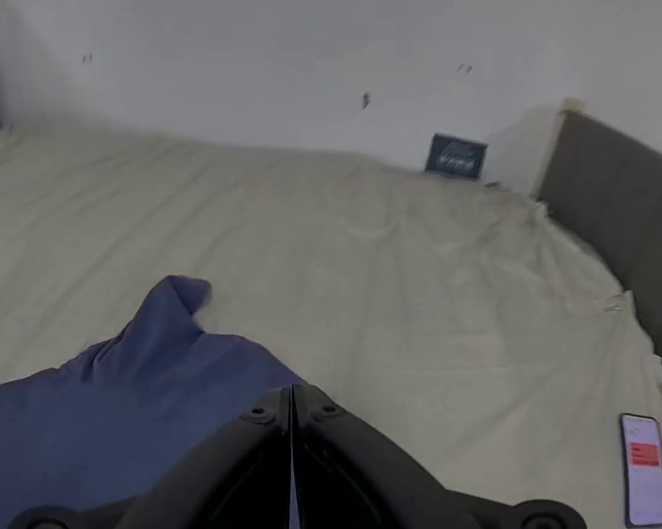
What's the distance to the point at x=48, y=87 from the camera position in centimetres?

94.8 cm

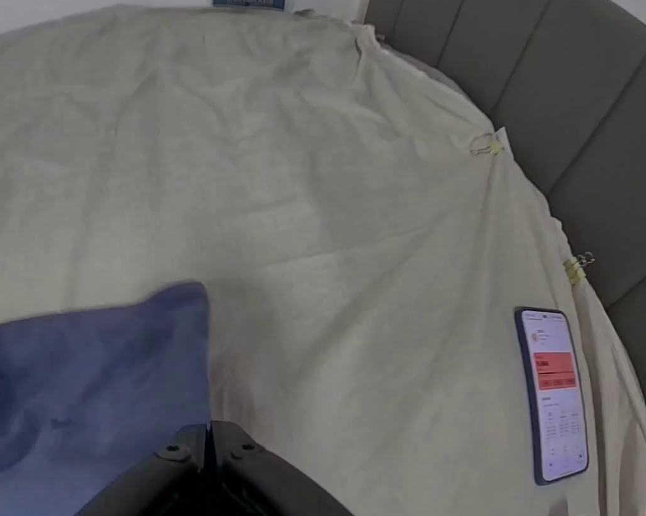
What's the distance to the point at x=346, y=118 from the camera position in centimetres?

42.2 cm

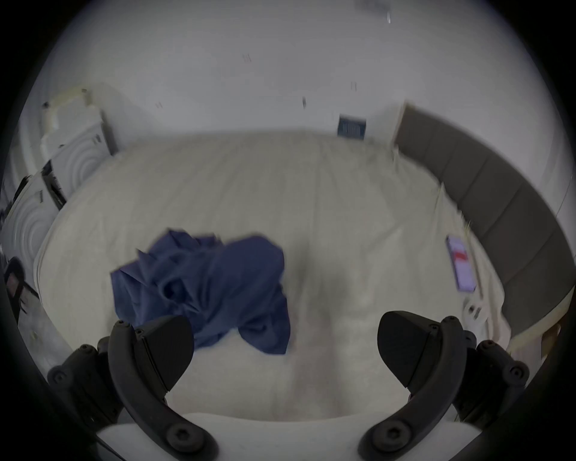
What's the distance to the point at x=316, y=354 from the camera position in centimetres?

19.4 cm

